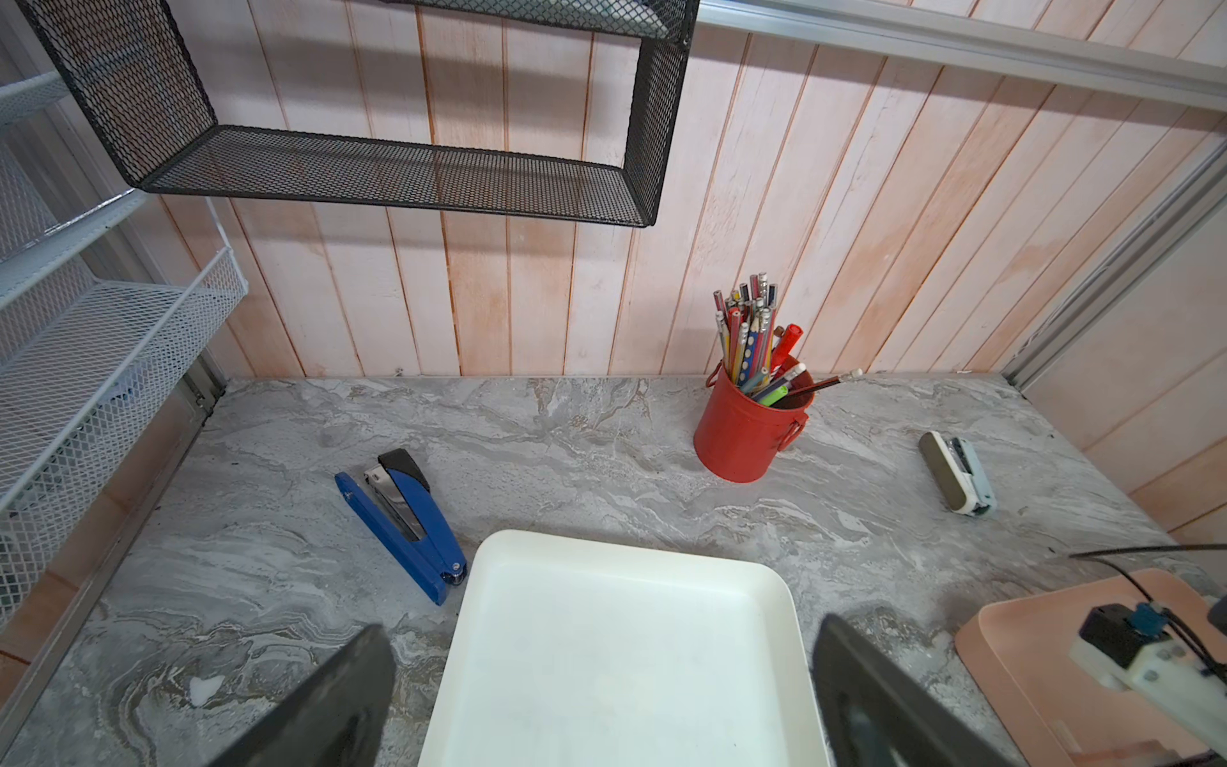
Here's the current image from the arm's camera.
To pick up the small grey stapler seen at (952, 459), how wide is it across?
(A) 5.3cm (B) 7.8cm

(A)

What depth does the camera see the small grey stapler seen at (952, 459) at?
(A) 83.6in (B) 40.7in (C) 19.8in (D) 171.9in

(C)

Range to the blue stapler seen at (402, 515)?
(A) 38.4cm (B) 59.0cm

(A)

